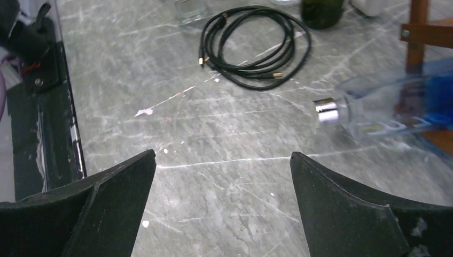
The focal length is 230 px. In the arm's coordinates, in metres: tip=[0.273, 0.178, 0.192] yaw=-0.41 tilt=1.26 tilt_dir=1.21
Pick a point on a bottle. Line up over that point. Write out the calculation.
Bottle: at (389, 103)
Where the gripper would land: (249, 191)
Offset right in the picture ≈ 0.154 m
Offset up in the picture ≈ 0.071 m
Picture right, in the arm's axes = (cos(yaw), sin(yaw)) = (cos(-0.41), sin(-0.41)) = (0.917, -0.399)
Picture up, in the arm's axes = (-sin(yaw), cos(yaw)) = (0.399, 0.917)
Move = offset right · picture right + offset up · picture up = 0.154 · (0.917, -0.399) + 0.071 · (0.399, 0.917) = (0.170, 0.004) m
New position = tip + move = (0.273, 0.178) + (0.170, 0.004) = (0.443, 0.182) m
Distance to move = √(0.170² + 0.004²) = 0.170 m
Already lined up (within 0.02 m)? 0.170 ≥ 0.02, so no
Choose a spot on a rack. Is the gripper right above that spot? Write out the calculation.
Rack: at (423, 33)
Where the gripper would land: (249, 191)
Offset right in the picture ≈ 0.202 m
Offset up in the picture ≈ 0.145 m
Picture right, in the arm's axes = (cos(yaw), sin(yaw)) = (cos(-0.41), sin(-0.41)) = (0.917, -0.399)
Picture up, in the arm's axes = (-sin(yaw), cos(yaw)) = (0.399, 0.917)
Move = offset right · picture right + offset up · picture up = 0.202 · (0.917, -0.399) + 0.145 · (0.399, 0.917) = (0.243, 0.052) m
New position = tip + move = (0.273, 0.178) + (0.243, 0.052) = (0.516, 0.230) m
Distance to move = √(0.243² + 0.052²) = 0.249 m
Lined up (within 0.02 m)? 0.249 ≥ 0.02, so no
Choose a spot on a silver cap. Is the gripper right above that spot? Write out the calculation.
Silver cap: at (326, 107)
Where the gripper would land: (249, 191)
Offset right in the picture ≈ 0.096 m
Offset up in the picture ≈ 0.078 m
Picture right, in the arm's axes = (cos(yaw), sin(yaw)) = (cos(-0.41), sin(-0.41)) = (0.917, -0.399)
Picture up, in the arm's axes = (-sin(yaw), cos(yaw)) = (0.399, 0.917)
Move = offset right · picture right + offset up · picture up = 0.096 · (0.917, -0.399) + 0.078 · (0.399, 0.917) = (0.119, 0.033) m
New position = tip + move = (0.273, 0.178) + (0.119, 0.033) = (0.392, 0.211) m
Distance to move = √(0.119² + 0.033²) = 0.123 m
Lined up (within 0.02 m)? 0.123 ≥ 0.02, so no
